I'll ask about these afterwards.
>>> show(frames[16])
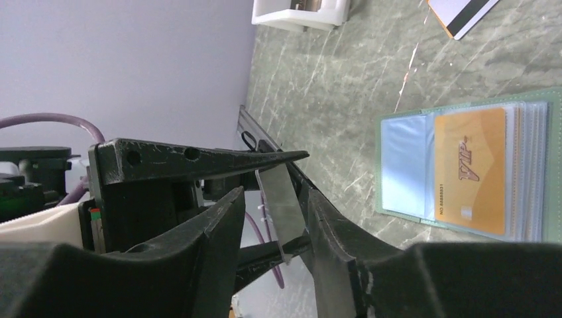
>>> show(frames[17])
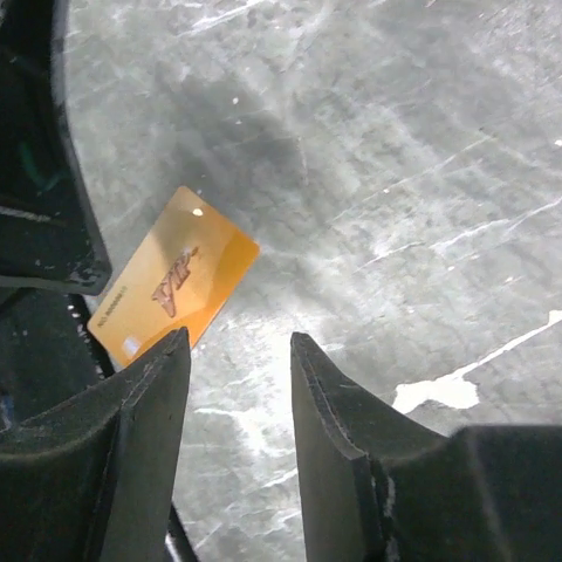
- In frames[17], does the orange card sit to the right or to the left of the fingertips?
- Left.
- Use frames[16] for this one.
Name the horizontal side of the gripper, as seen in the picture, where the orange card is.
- Right.
